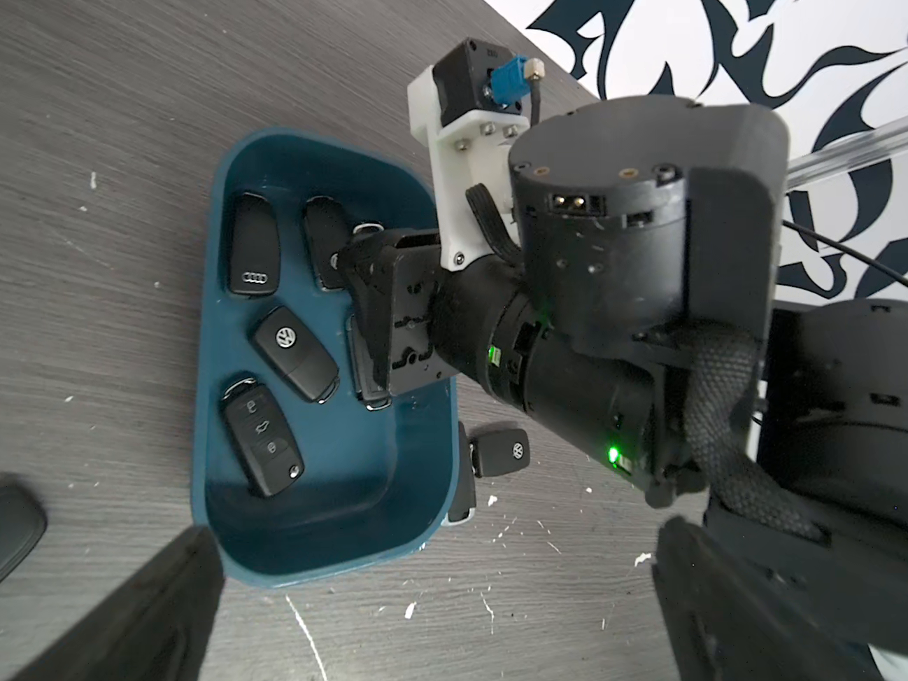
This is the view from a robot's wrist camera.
By how much, and which way, is the dark teal storage box at x=358, y=514 off to the side of the gripper?

1.9 inches to the left

distance from camera to the black car key at x=255, y=420?

11.5 inches

What is the depth value of the dark teal storage box at x=358, y=514?

12.6 inches

Tell me if the black car key at x=255, y=420 is further right than the fingers.

nope

